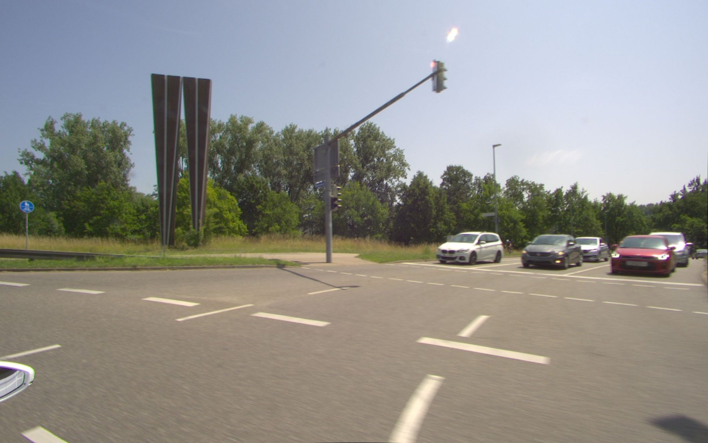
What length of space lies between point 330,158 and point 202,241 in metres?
14.0

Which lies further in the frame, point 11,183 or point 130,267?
point 11,183

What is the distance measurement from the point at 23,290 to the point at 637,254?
60.2 ft

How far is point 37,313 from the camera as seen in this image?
619 centimetres

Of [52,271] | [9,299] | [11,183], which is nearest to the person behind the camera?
[9,299]

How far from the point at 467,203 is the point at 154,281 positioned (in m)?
66.3

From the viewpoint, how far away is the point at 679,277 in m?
13.0

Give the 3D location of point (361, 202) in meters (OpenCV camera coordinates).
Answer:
(1.30, -4.34, 63.23)

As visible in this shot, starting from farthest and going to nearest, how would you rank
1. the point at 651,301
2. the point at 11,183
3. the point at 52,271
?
the point at 11,183 > the point at 52,271 > the point at 651,301

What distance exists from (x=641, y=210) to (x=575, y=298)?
91.8m

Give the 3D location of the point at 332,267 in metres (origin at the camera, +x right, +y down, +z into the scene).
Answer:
(-0.86, 1.49, 14.44)

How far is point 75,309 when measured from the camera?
6.60 m

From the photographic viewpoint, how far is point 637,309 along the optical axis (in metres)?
6.81

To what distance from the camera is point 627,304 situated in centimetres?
735

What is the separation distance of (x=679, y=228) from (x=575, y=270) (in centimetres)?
8312

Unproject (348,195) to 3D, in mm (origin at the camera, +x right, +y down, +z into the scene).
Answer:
(-968, -5276, 60649)

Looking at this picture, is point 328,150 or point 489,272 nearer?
point 489,272

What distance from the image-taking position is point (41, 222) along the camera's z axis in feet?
178

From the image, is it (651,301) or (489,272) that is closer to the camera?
(651,301)

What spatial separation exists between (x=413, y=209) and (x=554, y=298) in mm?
56269

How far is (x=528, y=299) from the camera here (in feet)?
25.6

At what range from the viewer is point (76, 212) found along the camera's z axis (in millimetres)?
59790

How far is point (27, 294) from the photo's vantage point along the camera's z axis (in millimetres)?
7982
